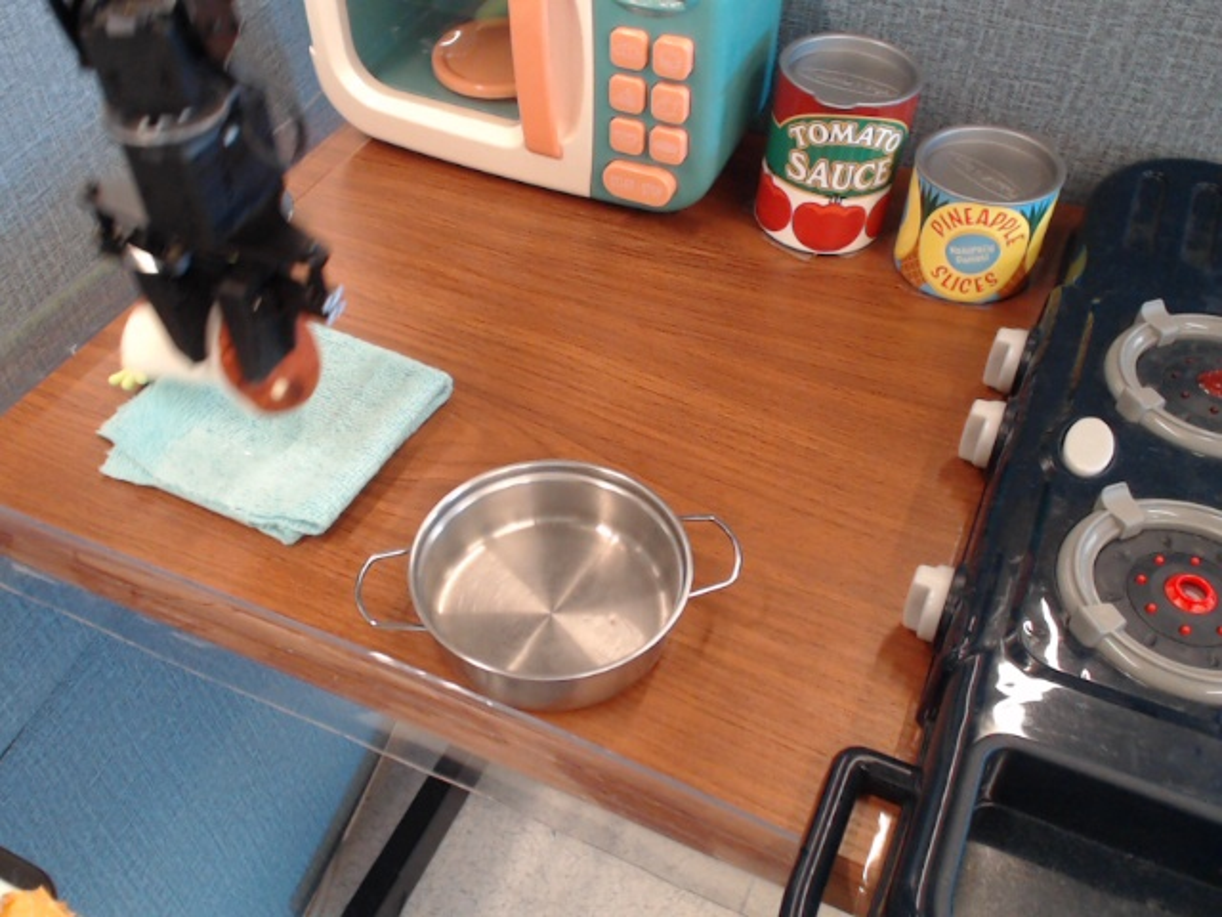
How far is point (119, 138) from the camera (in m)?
0.373
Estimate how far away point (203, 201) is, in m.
0.393
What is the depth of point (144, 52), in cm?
35.8
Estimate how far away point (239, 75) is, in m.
0.398
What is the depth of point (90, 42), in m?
0.356
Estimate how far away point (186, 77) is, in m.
0.366
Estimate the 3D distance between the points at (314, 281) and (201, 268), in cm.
4.9
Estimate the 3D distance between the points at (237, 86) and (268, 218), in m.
0.045
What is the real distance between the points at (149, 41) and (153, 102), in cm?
2.1
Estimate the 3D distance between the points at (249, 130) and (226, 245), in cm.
4.1
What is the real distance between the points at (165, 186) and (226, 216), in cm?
2.2
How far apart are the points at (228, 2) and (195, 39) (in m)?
0.024
